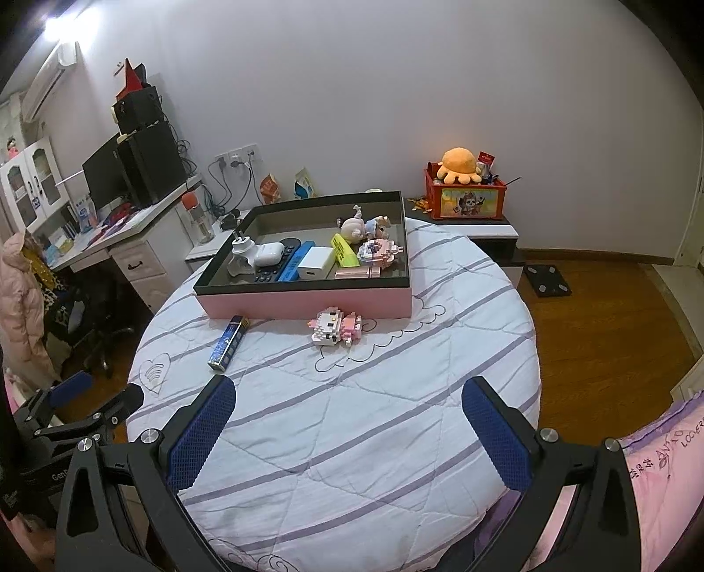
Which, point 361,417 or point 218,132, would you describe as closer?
point 361,417

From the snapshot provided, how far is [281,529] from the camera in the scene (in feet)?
0.522

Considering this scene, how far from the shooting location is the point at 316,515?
167 millimetres

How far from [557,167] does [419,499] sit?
5.094 feet

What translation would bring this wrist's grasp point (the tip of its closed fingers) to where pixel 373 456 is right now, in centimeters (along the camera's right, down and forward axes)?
(2.1, 9.3, 7.1)

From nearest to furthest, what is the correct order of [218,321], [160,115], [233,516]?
[233,516], [218,321], [160,115]

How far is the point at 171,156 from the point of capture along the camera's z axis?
3.198ft

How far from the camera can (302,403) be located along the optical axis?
250mm

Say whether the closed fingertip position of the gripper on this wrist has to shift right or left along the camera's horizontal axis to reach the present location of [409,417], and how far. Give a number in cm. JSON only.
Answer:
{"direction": "right", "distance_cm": 5.4}

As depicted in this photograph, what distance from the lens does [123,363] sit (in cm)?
127.7

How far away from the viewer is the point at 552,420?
73.8 cm

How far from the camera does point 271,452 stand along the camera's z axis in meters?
0.215

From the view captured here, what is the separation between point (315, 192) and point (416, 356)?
1.167 meters

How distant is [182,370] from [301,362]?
164 mm

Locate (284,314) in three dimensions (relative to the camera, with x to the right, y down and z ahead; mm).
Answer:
(-77, 16, 330)

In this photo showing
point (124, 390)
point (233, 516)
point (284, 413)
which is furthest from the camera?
point (284, 413)

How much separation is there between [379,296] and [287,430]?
166 millimetres

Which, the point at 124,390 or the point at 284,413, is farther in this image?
the point at 284,413

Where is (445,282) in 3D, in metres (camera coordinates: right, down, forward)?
(0.128, -0.025, 0.334)

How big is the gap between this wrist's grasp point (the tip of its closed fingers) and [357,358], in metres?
0.150

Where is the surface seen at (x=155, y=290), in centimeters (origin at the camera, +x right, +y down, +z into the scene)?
(-90.4, -5.3, 105.3)

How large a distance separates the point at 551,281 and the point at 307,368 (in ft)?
4.967

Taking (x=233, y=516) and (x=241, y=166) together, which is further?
(x=241, y=166)

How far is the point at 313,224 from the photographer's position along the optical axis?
1.581 feet

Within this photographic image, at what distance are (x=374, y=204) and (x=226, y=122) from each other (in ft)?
3.532

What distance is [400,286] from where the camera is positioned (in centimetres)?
27.8

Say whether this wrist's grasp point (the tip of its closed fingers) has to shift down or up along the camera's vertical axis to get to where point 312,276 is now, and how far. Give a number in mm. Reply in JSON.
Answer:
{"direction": "up", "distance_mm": 71}
